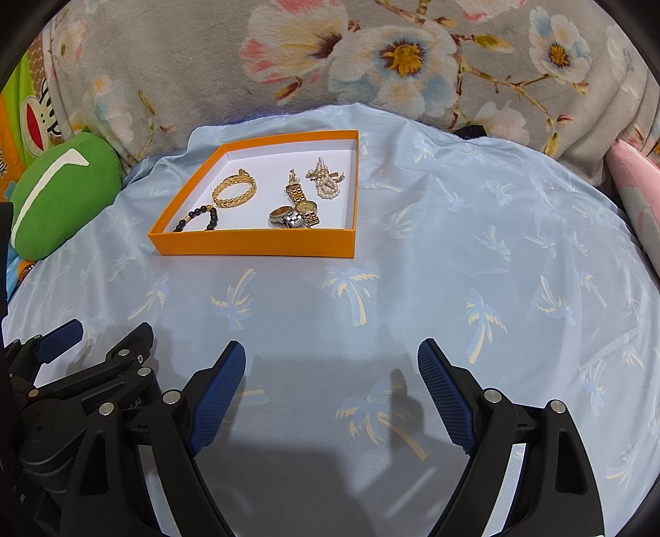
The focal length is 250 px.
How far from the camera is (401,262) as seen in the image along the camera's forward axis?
0.196 meters

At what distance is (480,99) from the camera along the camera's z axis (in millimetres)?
313

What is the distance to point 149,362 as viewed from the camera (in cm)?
14.2

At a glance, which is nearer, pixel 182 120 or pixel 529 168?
pixel 529 168

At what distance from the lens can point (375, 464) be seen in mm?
100

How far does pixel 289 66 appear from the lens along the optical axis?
301 millimetres

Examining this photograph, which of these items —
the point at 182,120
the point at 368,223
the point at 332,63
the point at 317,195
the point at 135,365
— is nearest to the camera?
the point at 135,365

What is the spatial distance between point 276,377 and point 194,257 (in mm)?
150

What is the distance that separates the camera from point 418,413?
0.118m

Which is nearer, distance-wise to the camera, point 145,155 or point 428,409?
point 428,409

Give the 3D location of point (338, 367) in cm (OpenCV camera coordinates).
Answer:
(0.4, 5.2, 14.2)

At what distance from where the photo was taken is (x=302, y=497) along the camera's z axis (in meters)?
0.089

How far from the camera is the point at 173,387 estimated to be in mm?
130

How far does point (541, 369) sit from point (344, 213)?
0.217m

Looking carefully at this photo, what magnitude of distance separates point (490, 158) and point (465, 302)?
0.878 ft

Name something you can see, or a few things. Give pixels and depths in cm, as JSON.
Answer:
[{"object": "blue cloth", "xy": [454, 269], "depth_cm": 19.0}, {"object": "orange tray", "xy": [252, 244], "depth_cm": 20.5}]

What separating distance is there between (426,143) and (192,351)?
360 mm

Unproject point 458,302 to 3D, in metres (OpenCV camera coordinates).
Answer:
(0.092, 0.018, 0.168)
